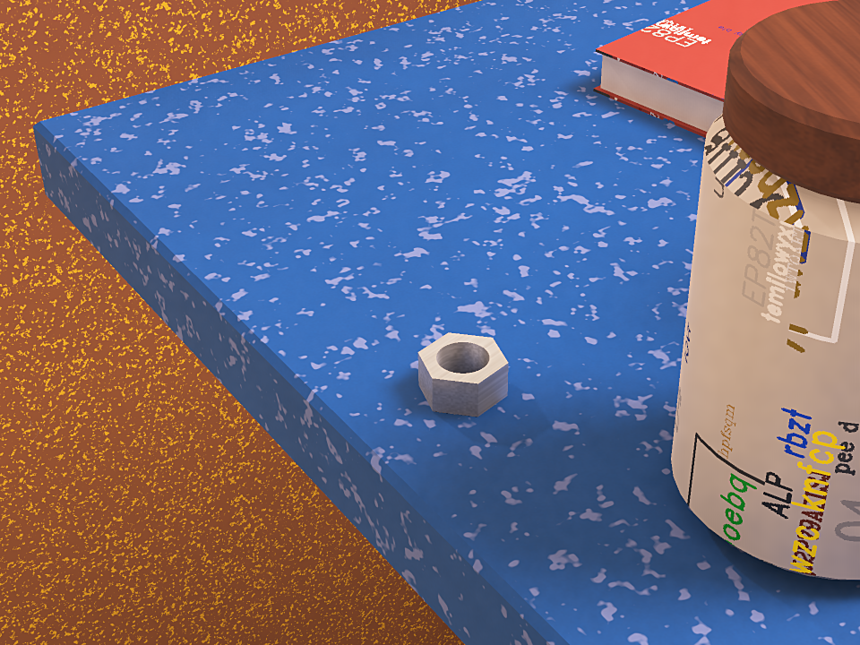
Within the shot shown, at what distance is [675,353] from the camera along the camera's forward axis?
0.366 m

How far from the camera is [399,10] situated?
0.906 m

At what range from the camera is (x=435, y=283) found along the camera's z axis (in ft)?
1.293

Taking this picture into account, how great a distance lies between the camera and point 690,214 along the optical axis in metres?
0.423

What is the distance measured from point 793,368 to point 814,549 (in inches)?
1.68

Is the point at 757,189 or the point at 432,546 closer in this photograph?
the point at 757,189

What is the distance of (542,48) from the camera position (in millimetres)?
522

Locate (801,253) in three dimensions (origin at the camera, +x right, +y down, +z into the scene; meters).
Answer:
(0.066, -0.012, 0.255)

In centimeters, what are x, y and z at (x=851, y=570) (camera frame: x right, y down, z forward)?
(8.4, 5.0, 28.9)

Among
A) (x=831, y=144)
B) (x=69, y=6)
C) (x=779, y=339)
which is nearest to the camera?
(x=831, y=144)

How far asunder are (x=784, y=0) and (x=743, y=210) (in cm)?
28.1

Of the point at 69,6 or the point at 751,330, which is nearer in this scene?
the point at 751,330

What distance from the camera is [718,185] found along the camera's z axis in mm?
268

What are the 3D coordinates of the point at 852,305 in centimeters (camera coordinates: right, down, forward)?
(7.5, -0.3, 25.6)

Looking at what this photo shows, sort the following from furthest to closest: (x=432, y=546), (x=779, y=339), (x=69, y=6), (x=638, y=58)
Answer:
(x=69, y=6), (x=638, y=58), (x=432, y=546), (x=779, y=339)

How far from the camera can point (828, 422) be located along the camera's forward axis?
0.271 m

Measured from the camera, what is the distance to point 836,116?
0.801 ft

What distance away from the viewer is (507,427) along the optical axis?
34.2cm

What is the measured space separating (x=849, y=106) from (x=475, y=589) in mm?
129

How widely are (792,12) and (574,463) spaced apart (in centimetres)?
11.2

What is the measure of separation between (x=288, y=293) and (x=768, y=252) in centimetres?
16.4

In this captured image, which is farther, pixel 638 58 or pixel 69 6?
pixel 69 6

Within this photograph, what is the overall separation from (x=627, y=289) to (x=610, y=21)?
185 mm
